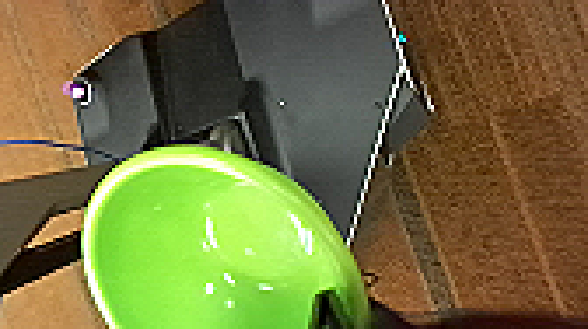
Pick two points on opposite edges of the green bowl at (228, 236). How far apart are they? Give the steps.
Actual size ≈ 10.8 cm
Edges: (82, 236), (337, 236)
Size in pixels = 337 - 82 = 255 px
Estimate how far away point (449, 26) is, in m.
0.631
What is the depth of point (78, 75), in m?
0.659
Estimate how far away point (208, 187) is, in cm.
16.0
